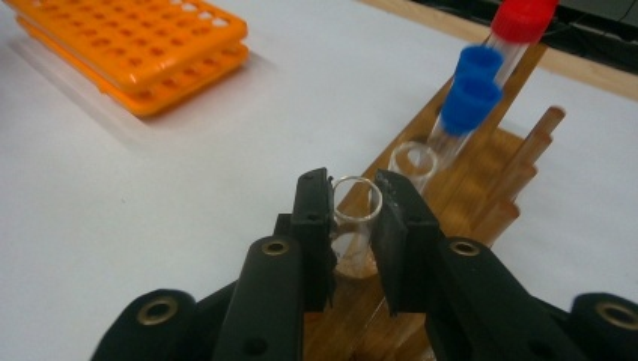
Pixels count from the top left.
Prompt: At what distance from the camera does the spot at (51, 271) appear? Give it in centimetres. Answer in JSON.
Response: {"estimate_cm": 19.4}

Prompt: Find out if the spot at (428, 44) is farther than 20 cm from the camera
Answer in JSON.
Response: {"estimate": true}

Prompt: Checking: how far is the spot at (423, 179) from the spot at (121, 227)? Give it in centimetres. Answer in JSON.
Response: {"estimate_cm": 19.8}

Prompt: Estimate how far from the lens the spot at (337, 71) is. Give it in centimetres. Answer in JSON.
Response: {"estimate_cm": 33.1}

